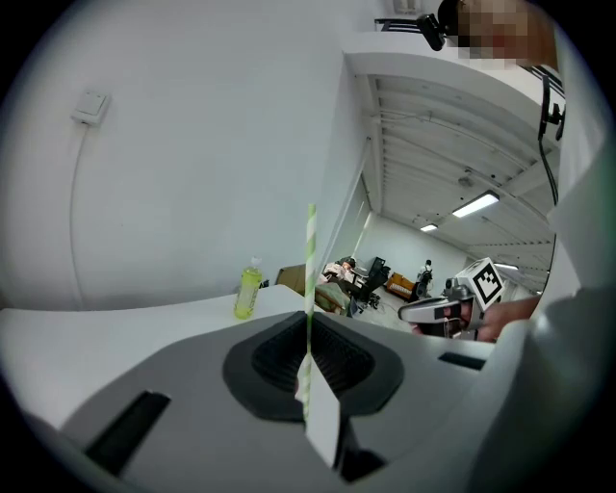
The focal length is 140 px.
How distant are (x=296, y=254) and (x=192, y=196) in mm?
874

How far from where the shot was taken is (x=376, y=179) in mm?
2581

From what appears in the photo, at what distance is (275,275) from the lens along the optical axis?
1.038m

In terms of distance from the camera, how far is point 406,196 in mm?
3028

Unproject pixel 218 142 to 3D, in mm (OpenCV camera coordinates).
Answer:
(-302, -348, 384)

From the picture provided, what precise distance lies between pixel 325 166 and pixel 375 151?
4.365 ft

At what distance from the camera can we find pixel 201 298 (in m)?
0.551

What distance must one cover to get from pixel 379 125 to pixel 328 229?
1.460 metres

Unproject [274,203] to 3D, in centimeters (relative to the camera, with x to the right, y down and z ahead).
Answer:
(-17.8, -21.9, 74.7)

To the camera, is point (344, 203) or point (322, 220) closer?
point (322, 220)

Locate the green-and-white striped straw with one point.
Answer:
(312, 255)

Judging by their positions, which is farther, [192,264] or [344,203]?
[344,203]

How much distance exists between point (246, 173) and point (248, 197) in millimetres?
104

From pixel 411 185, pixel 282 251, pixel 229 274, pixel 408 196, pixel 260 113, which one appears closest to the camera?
pixel 260 113

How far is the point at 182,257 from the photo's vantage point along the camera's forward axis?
431 mm

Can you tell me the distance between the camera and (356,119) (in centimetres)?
110.4

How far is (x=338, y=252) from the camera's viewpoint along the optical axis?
10.045 feet

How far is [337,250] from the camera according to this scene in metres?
2.952
